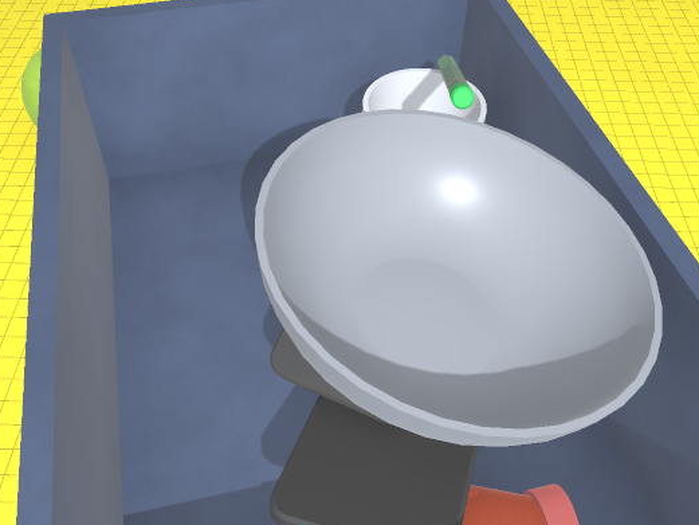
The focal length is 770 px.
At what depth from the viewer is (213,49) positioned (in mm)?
456

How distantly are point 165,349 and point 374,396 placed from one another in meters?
0.210

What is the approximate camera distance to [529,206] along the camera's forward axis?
0.349 m

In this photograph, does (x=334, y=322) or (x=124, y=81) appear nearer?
(x=334, y=322)

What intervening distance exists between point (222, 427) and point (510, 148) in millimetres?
196

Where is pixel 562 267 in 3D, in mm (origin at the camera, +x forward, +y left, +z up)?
(338, -94, -2)

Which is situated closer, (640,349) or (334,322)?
(640,349)

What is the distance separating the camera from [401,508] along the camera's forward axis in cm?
30.3

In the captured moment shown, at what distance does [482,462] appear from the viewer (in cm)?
37.7

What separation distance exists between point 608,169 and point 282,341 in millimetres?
167

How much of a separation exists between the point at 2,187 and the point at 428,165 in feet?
1.012

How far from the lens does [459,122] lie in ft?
1.126

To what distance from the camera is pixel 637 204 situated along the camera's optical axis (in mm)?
330

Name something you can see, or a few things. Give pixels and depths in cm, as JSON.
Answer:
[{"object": "bowl", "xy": [455, 278], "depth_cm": 34.3}, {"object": "pencil", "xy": [455, 83], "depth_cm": 35.7}]

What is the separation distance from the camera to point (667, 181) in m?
0.517

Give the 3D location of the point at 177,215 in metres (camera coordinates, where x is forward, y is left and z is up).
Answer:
(0.487, 0.109, 0.030)

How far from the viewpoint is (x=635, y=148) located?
540 mm
